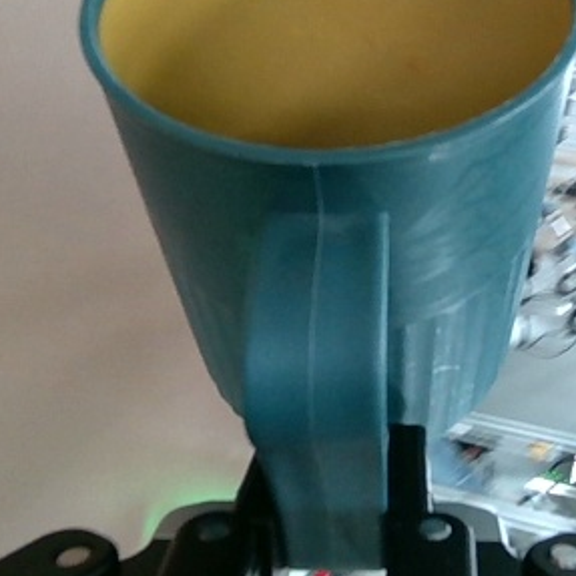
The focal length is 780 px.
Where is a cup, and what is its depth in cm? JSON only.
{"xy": [344, 155], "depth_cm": 9.9}
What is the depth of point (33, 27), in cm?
50.9
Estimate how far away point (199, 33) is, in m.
0.146
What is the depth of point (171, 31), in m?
0.140
